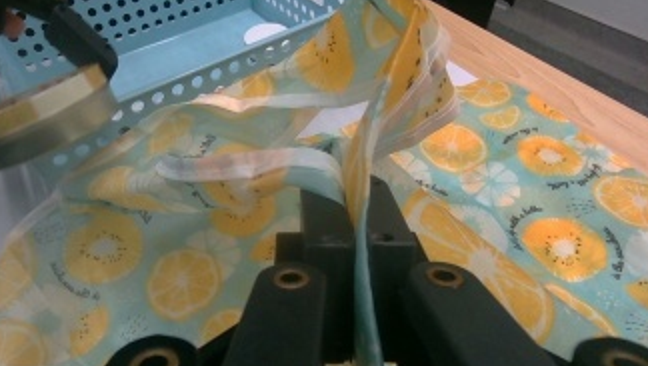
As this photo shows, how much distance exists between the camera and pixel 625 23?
4.960 feet

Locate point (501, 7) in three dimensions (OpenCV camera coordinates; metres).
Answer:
(0.718, -0.718, 1.803)

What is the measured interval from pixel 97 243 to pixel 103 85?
132 mm

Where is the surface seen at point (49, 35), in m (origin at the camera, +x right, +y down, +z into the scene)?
(-0.143, -0.077, 0.217)

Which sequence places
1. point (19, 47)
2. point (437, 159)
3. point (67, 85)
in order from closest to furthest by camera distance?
point (67, 85), point (437, 159), point (19, 47)

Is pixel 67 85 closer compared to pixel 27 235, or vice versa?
pixel 67 85

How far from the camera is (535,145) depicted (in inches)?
13.35

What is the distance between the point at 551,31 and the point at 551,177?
5.300 ft

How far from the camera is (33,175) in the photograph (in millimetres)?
344

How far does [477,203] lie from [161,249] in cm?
21.7

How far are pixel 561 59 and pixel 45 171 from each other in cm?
168.4

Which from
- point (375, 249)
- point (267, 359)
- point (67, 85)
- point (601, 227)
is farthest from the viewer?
point (601, 227)

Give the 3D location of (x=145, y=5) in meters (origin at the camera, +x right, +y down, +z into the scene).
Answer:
(-0.187, -0.186, 0.442)

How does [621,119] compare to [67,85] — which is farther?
[621,119]

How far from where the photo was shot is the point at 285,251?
8.9cm

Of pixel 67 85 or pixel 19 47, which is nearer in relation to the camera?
pixel 67 85

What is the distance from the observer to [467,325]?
0.06 m

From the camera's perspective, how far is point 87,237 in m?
0.29

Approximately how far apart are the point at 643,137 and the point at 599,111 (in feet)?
0.14

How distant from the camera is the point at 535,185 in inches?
12.37

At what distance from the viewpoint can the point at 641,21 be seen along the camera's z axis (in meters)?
1.47

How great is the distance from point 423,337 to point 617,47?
6.092 feet

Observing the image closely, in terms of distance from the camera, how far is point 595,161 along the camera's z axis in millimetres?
323
